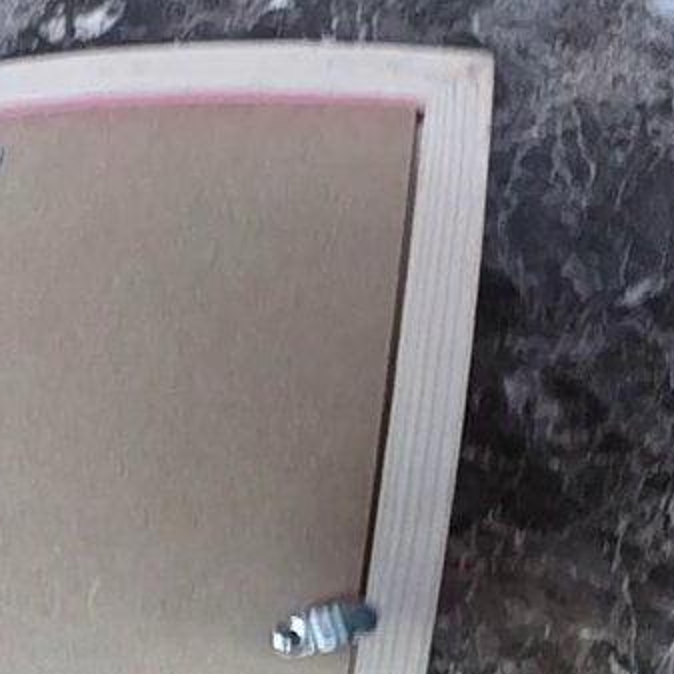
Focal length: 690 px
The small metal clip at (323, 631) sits 14.7 centimetres from the camera.
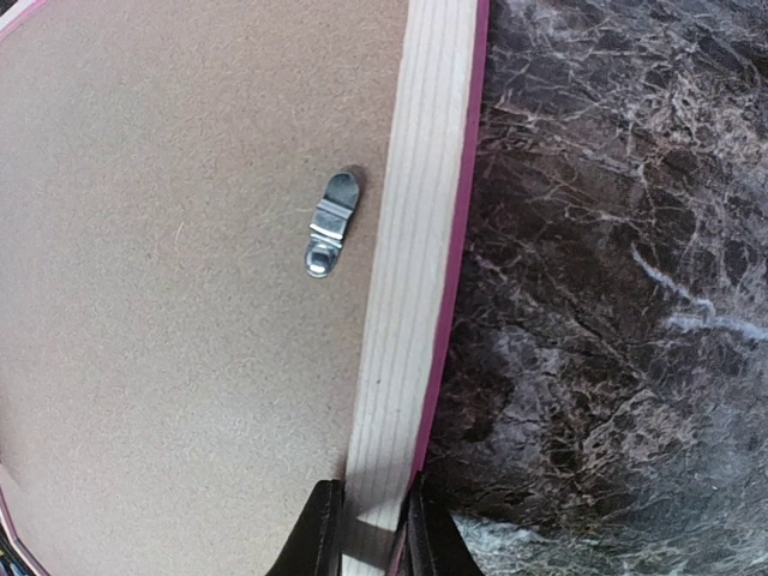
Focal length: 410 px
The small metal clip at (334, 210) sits 9.3 centimetres from the camera.
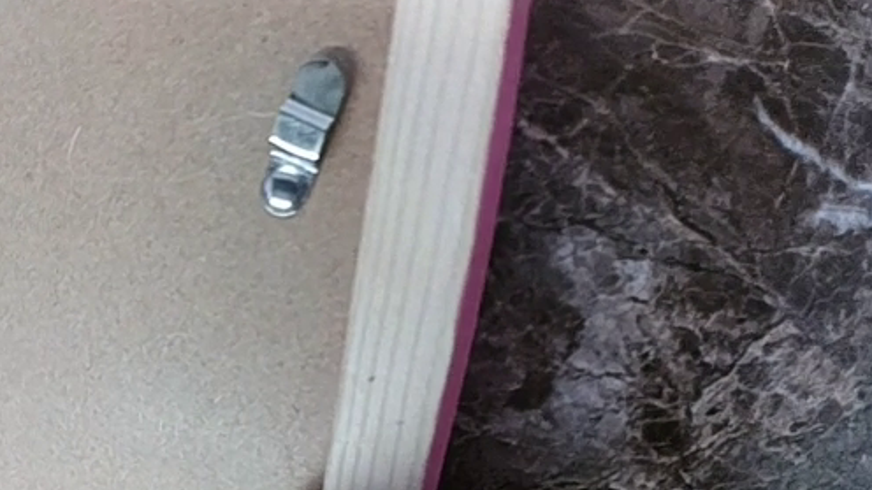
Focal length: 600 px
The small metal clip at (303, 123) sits 9.2 centimetres from the camera.
